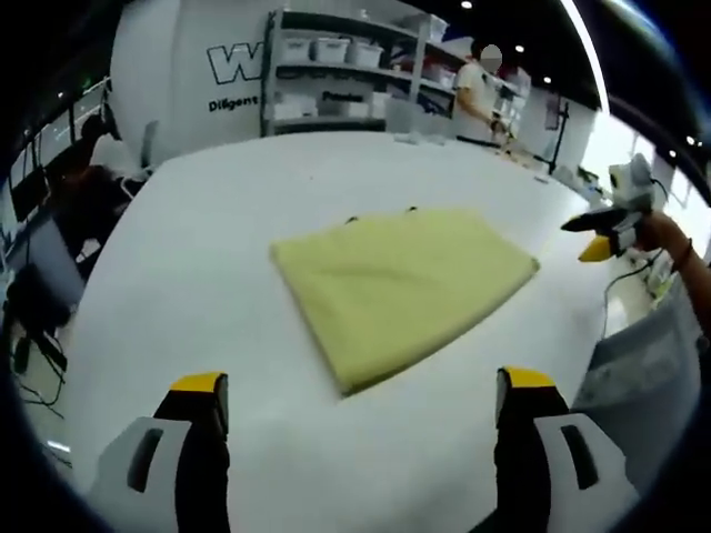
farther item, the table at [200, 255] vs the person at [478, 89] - The person
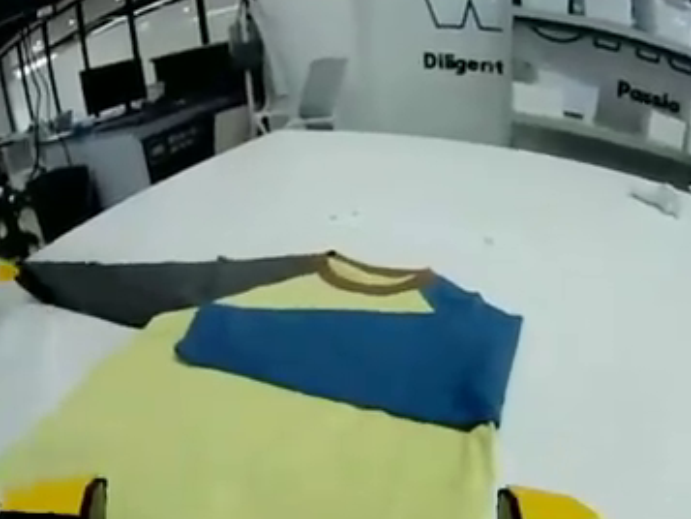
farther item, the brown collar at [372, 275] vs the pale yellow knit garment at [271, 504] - The brown collar
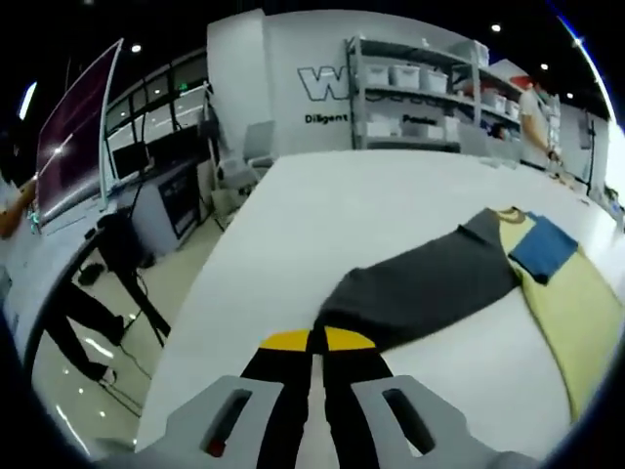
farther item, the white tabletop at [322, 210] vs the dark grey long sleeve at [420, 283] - The white tabletop
